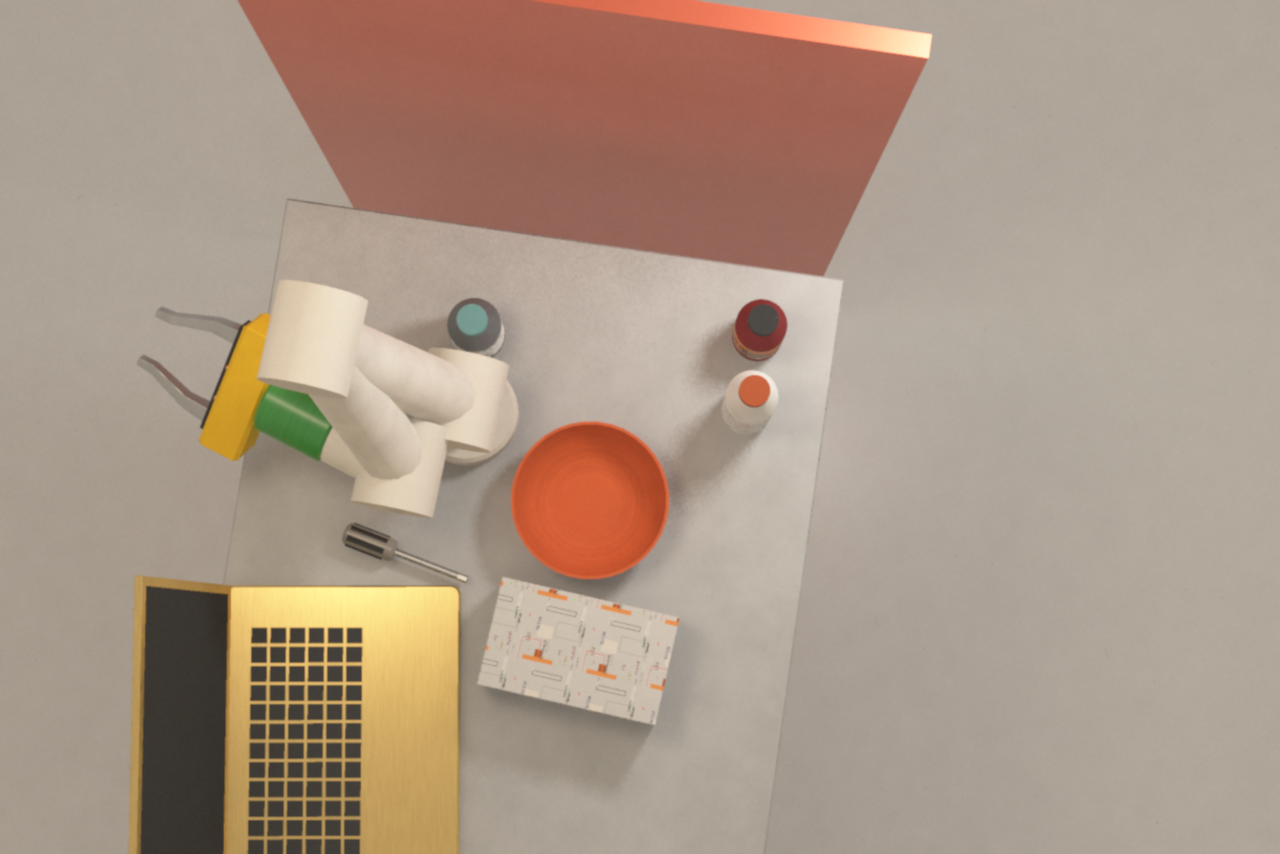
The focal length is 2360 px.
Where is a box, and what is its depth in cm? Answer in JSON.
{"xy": [578, 651], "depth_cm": 230.8}
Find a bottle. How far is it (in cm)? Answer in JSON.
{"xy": [476, 327], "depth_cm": 229.9}
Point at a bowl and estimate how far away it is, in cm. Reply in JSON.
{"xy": [590, 500], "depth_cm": 238.7}
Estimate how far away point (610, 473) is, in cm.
238.9
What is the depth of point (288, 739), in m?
2.349
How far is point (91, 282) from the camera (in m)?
3.345
